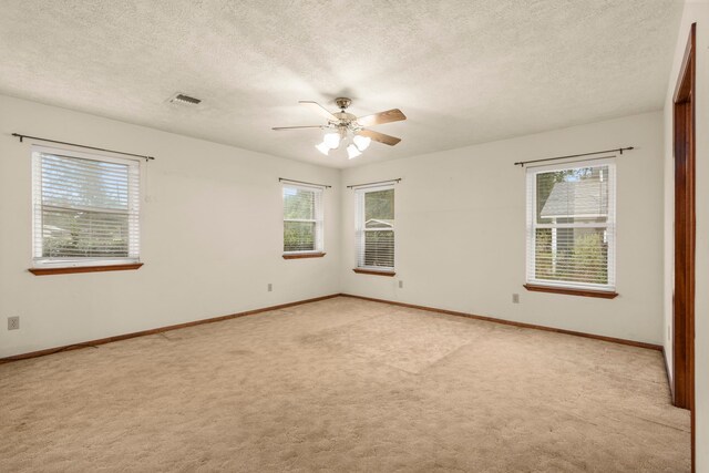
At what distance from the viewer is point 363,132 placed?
11.0 ft

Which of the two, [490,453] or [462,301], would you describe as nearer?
[490,453]

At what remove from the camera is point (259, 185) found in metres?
5.49

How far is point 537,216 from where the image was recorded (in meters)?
4.54

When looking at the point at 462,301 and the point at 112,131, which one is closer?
the point at 112,131

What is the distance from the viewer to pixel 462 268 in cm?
515

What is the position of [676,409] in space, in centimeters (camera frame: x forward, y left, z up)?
(239, -221, -119)

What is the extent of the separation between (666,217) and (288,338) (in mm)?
3996

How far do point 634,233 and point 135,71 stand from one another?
5103mm

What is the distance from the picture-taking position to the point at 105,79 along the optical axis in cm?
293

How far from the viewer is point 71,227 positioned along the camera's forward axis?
148 inches

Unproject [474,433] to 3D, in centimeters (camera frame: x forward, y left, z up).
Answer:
(211, -73, -119)

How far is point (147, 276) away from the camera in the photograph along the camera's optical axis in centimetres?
427

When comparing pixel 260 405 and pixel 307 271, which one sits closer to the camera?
pixel 260 405

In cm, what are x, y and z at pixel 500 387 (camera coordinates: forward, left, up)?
(276, -116, -120)

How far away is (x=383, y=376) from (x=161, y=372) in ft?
6.35

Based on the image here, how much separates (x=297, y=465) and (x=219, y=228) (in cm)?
380

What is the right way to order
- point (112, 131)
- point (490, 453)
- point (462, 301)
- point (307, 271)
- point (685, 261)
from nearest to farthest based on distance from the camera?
point (490, 453)
point (685, 261)
point (112, 131)
point (462, 301)
point (307, 271)

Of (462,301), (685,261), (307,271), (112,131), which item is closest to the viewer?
(685,261)

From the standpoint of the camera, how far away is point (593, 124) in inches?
160

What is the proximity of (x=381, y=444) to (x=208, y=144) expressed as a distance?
4367mm

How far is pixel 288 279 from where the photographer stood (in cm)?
588

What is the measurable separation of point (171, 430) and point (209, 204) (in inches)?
130
